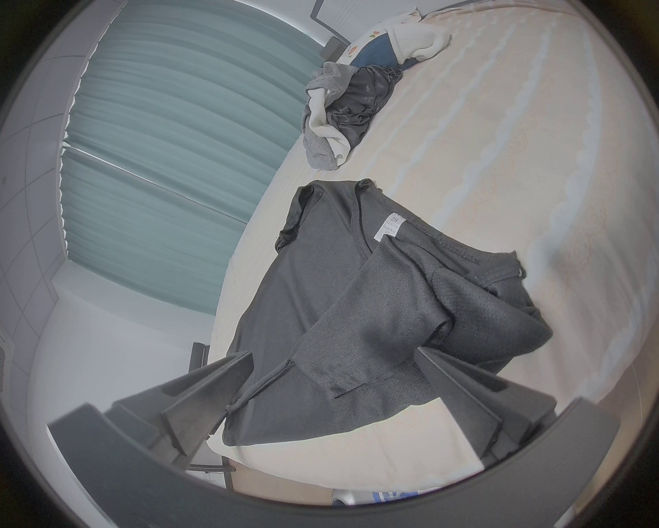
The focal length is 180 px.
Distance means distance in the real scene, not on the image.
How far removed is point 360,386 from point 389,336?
0.049m

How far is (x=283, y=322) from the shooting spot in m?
0.269

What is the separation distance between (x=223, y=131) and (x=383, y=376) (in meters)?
1.750

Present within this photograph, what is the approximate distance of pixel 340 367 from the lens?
0.488 ft

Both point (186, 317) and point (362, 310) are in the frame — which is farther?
point (186, 317)

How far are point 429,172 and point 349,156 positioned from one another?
0.652 ft

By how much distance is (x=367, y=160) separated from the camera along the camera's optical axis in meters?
0.249

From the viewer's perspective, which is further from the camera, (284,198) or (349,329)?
(284,198)

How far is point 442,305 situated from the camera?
103 mm

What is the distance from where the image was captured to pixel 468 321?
0.280 feet

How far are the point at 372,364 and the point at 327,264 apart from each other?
5.24 inches

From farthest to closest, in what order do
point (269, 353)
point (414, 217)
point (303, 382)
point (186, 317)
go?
point (186, 317)
point (269, 353)
point (303, 382)
point (414, 217)

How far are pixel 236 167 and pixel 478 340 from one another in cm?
173.9

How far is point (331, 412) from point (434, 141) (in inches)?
11.63

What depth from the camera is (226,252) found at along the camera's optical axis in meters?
1.773

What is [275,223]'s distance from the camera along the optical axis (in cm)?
56.2

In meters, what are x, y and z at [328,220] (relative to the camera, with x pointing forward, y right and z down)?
(0.264, -0.001, -0.065)

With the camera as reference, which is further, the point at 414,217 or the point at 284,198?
the point at 284,198

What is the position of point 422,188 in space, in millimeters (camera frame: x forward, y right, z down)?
(152, 89, -72)

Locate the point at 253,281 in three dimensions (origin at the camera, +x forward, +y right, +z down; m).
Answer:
(0.535, -0.240, 0.053)

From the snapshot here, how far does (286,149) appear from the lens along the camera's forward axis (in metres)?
1.344

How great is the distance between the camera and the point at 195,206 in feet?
4.516

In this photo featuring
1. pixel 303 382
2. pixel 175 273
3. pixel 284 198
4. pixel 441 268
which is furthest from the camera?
pixel 175 273
